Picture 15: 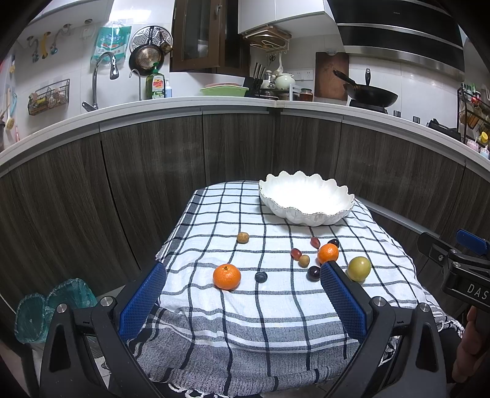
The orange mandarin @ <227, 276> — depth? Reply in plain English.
Around 29.2 cm.
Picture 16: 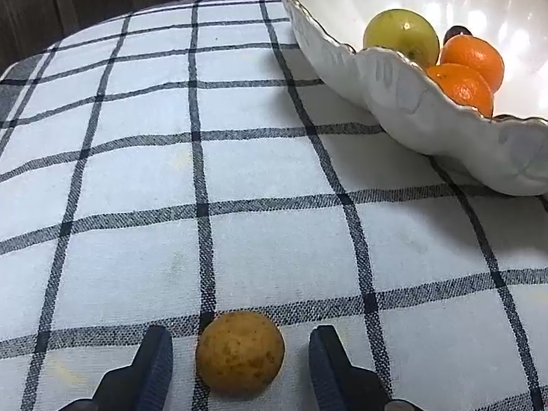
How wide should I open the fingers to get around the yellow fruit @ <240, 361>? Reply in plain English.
Something like 2.6 cm.
